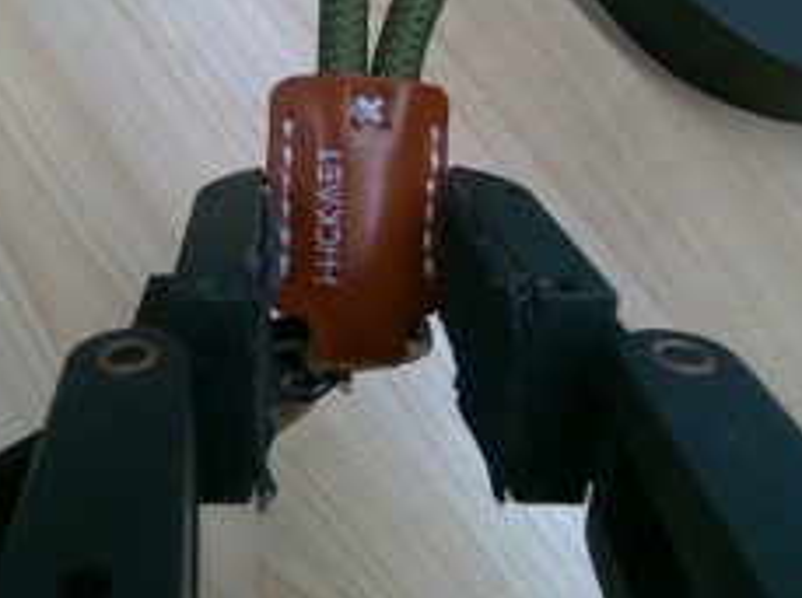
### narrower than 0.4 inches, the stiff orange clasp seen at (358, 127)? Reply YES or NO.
NO.

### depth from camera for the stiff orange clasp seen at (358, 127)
0.097 meters from the camera.

